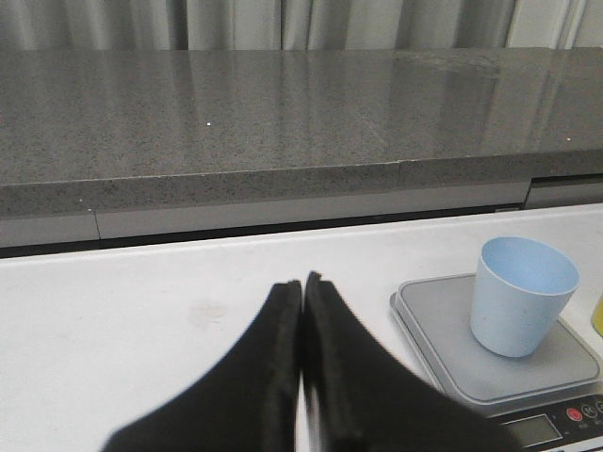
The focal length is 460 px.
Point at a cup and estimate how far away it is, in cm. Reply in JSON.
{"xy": [526, 280], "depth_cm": 39.9}
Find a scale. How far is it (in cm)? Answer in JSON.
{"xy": [543, 395], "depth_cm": 36.9}
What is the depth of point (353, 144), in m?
0.621
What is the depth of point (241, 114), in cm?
70.3
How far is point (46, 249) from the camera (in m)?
0.554
